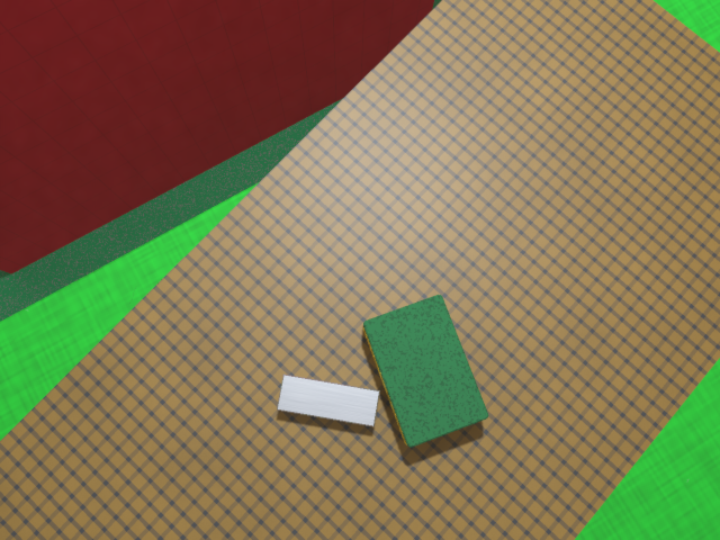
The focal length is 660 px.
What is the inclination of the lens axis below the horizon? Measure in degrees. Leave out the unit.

79

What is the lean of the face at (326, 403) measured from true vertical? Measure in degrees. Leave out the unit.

90

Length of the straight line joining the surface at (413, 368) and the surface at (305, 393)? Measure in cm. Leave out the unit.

8.0

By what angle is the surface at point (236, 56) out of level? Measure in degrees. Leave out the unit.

90

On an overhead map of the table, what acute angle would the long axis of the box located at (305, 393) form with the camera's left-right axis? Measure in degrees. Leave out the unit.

10

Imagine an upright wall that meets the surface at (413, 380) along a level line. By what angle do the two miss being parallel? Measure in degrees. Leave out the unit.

90

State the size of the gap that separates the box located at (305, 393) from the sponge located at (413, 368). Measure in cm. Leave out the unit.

0.4

